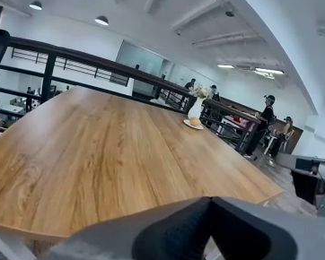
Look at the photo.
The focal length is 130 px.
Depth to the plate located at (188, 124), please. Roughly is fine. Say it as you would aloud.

Ninety-four centimetres

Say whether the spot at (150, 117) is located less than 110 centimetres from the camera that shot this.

Yes

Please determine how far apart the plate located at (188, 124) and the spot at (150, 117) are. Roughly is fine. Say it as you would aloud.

Twenty-eight centimetres

